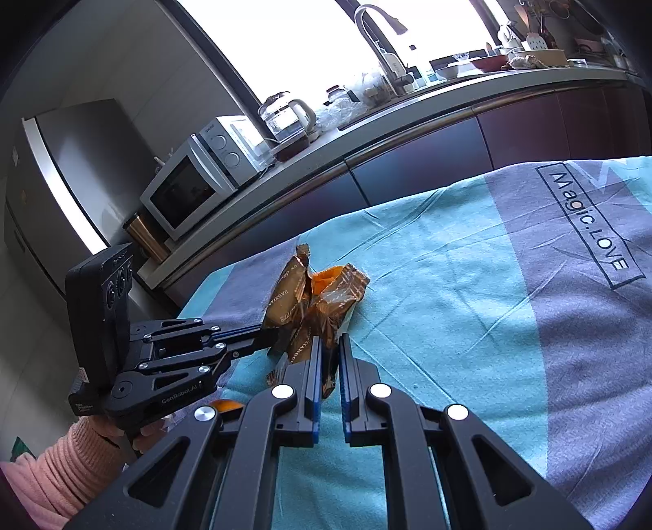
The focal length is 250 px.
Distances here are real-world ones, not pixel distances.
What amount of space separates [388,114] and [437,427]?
1.796ft

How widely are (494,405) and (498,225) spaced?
0.15m

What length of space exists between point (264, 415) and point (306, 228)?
1.849ft

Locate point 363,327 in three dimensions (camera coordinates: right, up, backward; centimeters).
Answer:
(2.7, -3.4, -18.6)

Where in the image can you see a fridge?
(61, 162)

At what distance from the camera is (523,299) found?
0.398 feet

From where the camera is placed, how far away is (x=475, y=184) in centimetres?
21.5

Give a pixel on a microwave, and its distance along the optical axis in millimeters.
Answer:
(191, 188), 710 millimeters

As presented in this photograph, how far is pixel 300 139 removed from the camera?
26.79 inches

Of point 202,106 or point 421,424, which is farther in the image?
point 202,106

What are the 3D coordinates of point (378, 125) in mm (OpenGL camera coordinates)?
(107, 329, -444)

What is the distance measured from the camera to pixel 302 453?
13.2 centimetres

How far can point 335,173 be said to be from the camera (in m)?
0.52

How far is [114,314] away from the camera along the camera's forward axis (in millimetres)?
122

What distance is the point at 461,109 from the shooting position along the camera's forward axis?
1.313 feet

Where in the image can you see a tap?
(372, 49)

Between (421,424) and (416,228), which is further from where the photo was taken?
(416,228)

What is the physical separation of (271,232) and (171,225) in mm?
503

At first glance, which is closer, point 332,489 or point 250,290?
point 332,489

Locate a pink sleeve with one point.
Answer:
[61, 465]

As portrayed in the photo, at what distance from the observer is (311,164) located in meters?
0.51

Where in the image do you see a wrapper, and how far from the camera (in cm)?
[328, 314], 13.3 cm
